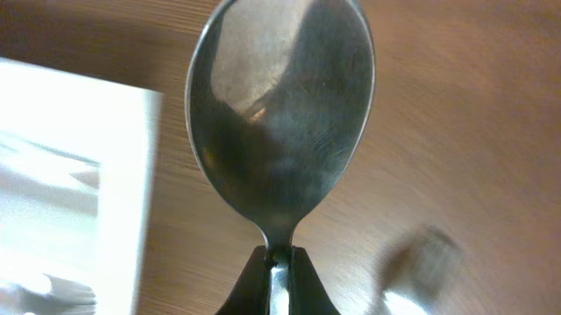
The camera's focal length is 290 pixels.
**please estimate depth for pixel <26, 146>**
It's 21 centimeters away.

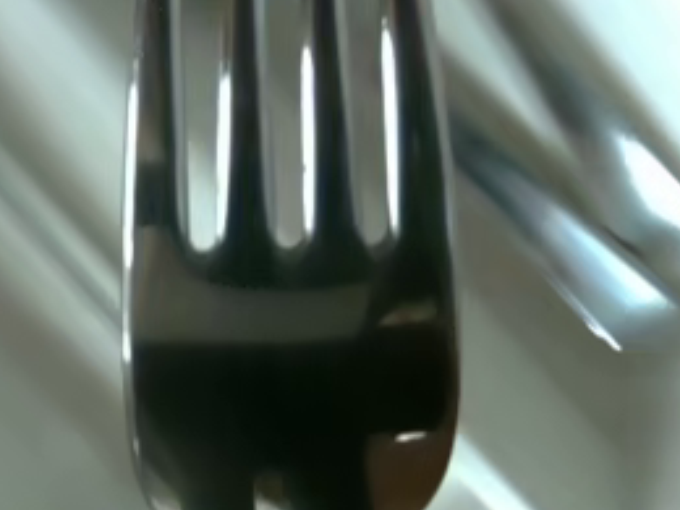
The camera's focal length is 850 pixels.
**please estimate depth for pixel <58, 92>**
It's 21 centimeters away.

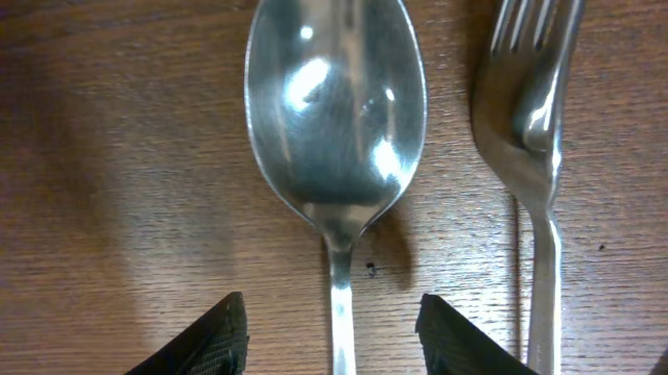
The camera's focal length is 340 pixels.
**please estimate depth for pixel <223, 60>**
It's 9 centimeters away.

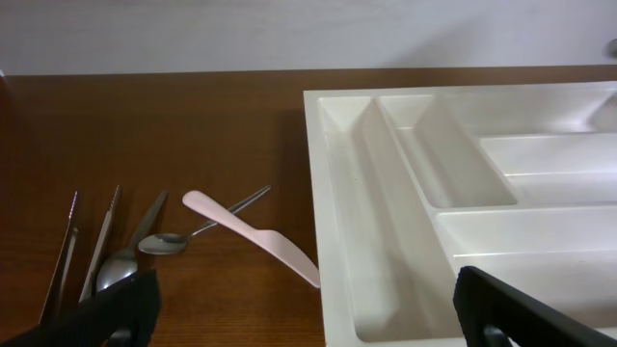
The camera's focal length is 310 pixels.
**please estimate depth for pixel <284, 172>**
It's 37 centimeters away.

